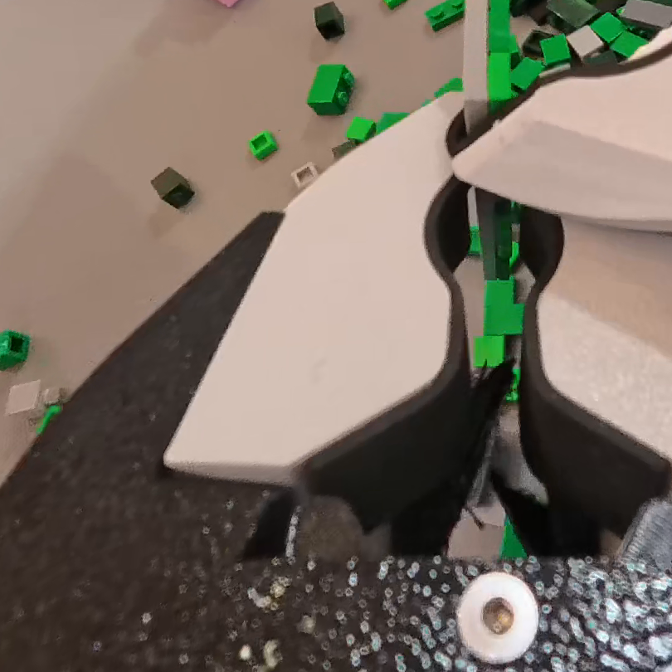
(1) When you look at this photo, can you tell me which of the two, the point at (165,7) or the point at (605,399), is positioned farther away from the camera that took it?
Solution: point at (165,7)
(2) Between the point at (128,300) and the point at (165,7), how far is it, in m? Digits only.
Solution: 0.13
(3) Please tell me the depth of the point at (609,505) as seen from the camera. (in m) Digits only.
Solution: 0.07
